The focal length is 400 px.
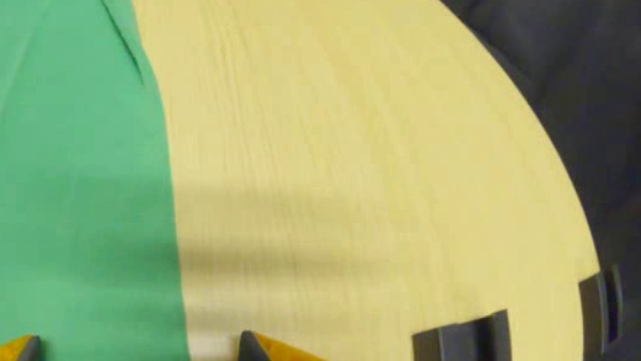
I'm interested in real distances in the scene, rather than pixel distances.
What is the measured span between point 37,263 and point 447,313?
8.11 inches

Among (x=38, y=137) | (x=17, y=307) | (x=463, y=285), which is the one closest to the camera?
(x=17, y=307)

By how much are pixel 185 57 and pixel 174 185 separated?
111mm

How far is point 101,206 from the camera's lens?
0.508ft

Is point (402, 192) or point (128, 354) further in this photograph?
point (402, 192)

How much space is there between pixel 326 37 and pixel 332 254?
0.202m

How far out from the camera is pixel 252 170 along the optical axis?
7.85 inches

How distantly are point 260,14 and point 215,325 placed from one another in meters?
0.264

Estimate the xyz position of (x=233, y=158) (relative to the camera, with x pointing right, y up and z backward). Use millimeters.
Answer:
(-45, 13, -199)

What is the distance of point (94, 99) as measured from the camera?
186 mm

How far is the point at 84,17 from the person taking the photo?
0.224 m

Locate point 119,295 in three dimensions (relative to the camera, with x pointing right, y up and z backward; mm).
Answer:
(-77, -54, -137)

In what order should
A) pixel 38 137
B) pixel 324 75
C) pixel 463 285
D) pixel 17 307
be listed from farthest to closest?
1. pixel 324 75
2. pixel 463 285
3. pixel 38 137
4. pixel 17 307

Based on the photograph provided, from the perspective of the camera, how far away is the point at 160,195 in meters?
0.170

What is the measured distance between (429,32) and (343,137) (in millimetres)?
239

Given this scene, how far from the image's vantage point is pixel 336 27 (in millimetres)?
322

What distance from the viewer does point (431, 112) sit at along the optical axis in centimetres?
29.4

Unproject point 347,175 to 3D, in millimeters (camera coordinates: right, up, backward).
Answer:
(16, 3, -223)

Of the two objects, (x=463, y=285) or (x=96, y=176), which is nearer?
(x=96, y=176)

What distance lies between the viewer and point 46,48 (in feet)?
0.642

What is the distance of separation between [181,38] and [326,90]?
0.106 metres

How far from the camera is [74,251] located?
13.8 centimetres
